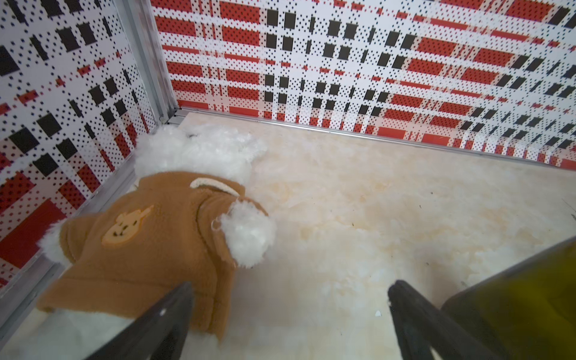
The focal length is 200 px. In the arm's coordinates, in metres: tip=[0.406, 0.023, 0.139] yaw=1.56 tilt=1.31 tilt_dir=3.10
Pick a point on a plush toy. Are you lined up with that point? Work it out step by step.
Plush toy: at (184, 229)
Where the gripper would land, going straight down: (274, 352)
Offset right in the picture: about -0.073 m
Offset up in the picture: about 0.046 m
Picture right, in the arm's axes = (cos(yaw), sin(yaw)) = (cos(1.56), sin(1.56)) = (0.011, 1.000)
Picture up, in the arm's axes = (-sin(yaw), cos(yaw)) = (-1.000, 0.011)
Move = offset right * picture right + offset up * picture up = -0.073 * (0.011, 1.000) + 0.046 * (-1.000, 0.011) = (-0.047, -0.072) m
New position = tip + move = (0.406, 0.023) + (-0.047, -0.072) = (0.359, -0.049) m
Distance to move = sqrt((-0.047)^2 + (-0.072)^2) = 0.086 m
Lined up (within 0.02 m)? 0.086 >= 0.02, so no
